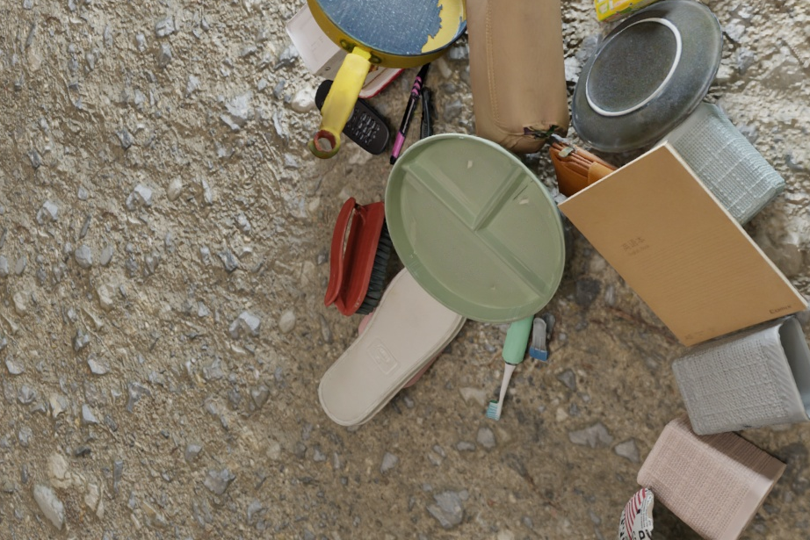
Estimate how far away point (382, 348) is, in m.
0.989
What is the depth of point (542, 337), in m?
0.929
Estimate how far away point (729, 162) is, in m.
0.752
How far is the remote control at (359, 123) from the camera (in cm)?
104.8
